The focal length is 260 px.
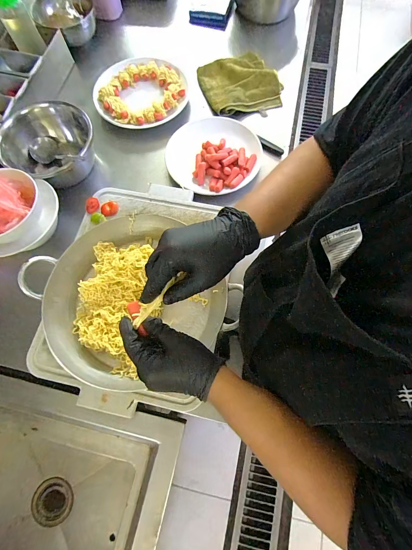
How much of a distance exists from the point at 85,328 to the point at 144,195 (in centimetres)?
32.7

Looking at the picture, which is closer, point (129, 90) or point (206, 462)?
point (129, 90)

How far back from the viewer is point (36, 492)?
0.711 m

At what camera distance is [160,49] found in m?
0.993

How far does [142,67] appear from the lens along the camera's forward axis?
0.758 metres

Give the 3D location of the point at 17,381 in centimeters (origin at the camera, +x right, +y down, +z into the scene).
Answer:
(-37.1, 21.1, 50.8)

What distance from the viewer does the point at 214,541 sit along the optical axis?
43.67 inches

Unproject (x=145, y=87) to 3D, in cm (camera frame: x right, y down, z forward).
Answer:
(-17.7, -54.4, 76.7)

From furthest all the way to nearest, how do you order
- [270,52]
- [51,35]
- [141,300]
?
[270,52] → [51,35] → [141,300]

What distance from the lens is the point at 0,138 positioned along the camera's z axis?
58.8cm

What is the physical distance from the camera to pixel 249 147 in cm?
66.3

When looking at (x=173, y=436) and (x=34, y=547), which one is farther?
(x=34, y=547)

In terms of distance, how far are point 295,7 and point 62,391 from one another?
122.1cm

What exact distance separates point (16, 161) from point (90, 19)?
0.517m

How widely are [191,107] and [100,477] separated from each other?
1.081 m

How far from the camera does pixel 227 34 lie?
899 mm

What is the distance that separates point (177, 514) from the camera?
3.622ft

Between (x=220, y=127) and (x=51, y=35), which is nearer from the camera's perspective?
(x=220, y=127)

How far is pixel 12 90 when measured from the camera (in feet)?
2.460

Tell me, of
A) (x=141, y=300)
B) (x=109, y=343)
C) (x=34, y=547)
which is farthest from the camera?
(x=34, y=547)

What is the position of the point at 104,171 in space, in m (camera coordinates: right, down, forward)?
(-0.268, -0.271, 0.692)

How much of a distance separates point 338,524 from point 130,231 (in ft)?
1.764

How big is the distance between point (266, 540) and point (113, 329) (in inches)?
52.48
